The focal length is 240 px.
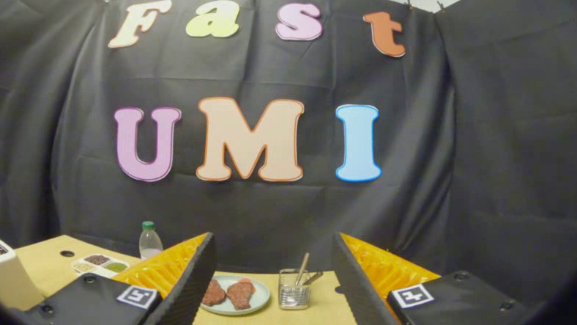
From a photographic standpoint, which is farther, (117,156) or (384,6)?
(384,6)

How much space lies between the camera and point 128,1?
2.591 ft

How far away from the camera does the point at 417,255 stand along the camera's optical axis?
2.948 ft

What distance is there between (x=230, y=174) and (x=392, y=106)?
69.9 cm

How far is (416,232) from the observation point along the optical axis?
88.2 centimetres

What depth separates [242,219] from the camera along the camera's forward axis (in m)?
0.812

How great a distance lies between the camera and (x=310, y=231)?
33.05 inches

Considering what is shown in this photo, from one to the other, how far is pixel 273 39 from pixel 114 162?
0.844m

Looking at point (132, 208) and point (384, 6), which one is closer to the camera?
point (132, 208)

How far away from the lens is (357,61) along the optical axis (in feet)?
2.852

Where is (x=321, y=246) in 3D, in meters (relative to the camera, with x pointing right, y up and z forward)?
(0.121, -0.361, 0.841)

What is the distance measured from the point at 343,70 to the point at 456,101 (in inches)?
22.48

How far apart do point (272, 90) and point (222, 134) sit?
25.6 centimetres

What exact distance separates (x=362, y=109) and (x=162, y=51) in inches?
33.93

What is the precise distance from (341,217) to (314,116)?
43.7 cm

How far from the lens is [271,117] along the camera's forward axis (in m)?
0.828

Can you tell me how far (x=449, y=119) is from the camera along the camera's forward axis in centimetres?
88.7

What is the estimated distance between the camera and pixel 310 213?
839 millimetres

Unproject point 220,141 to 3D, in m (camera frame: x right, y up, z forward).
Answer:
(-0.237, 0.082, 0.805)

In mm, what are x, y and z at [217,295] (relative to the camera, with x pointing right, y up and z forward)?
(-178, -401, 517)

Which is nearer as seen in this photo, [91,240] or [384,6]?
[91,240]
